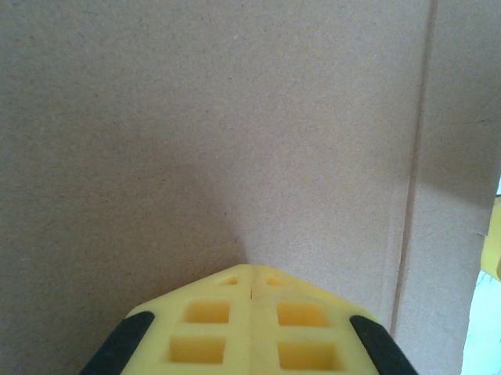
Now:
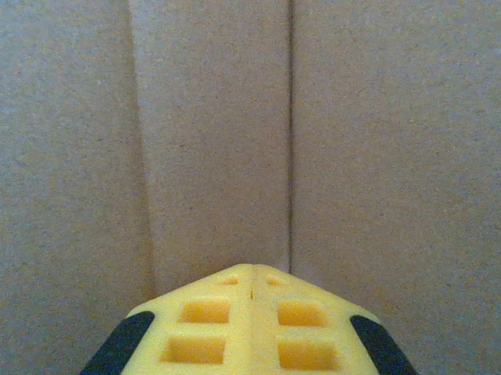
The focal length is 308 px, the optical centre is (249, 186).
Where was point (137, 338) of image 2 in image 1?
on the gripper
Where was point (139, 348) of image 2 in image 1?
on the gripper
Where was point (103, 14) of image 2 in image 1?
out of view
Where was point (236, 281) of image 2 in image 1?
moved
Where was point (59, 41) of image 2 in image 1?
out of view
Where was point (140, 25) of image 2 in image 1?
out of view
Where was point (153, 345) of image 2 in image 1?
on the gripper
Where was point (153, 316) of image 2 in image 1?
on the gripper
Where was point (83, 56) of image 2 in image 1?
out of view
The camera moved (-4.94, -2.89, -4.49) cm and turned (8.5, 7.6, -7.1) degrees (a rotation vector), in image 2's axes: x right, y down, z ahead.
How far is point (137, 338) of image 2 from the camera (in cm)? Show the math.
Same point in image 1: it moves with the camera, so can't triangulate
Depth by eye ≈ 5.6 cm
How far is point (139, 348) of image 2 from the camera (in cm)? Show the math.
Same point in image 1: it moves with the camera, so can't triangulate
Depth by eye ≈ 5.3 cm
